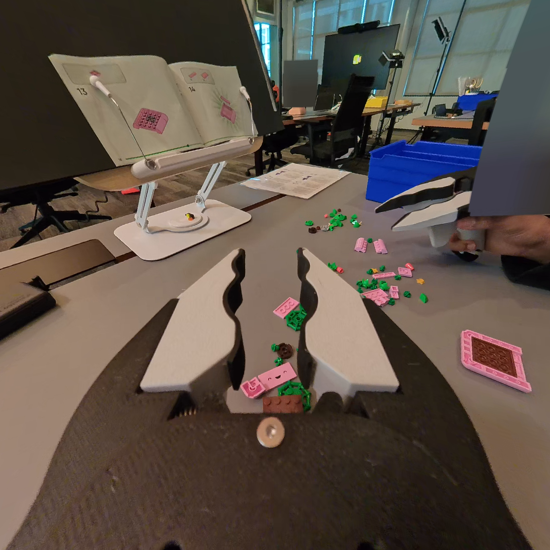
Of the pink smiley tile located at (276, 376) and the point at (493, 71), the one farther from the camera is the point at (493, 71).
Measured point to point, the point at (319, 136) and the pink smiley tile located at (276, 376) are 281 centimeters apart.
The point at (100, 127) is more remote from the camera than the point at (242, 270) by 12 centimeters.
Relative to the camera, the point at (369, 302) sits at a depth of 9 centimeters.
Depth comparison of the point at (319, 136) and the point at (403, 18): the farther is the point at (403, 18).
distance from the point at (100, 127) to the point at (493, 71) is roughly 725 centimeters
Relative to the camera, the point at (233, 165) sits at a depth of 359 centimeters.
